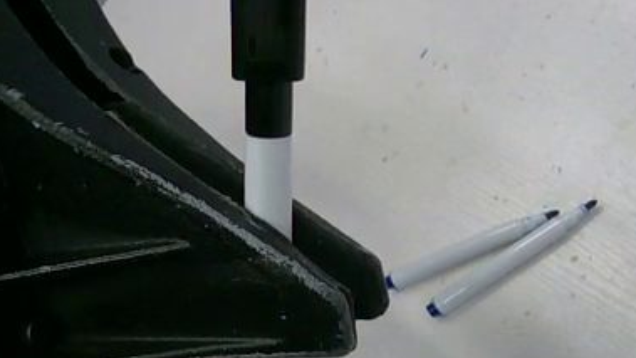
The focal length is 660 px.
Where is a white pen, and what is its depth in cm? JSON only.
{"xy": [510, 259], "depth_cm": 30.0}
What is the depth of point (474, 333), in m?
0.306
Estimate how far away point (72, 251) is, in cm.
13.8
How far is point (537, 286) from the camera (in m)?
0.293
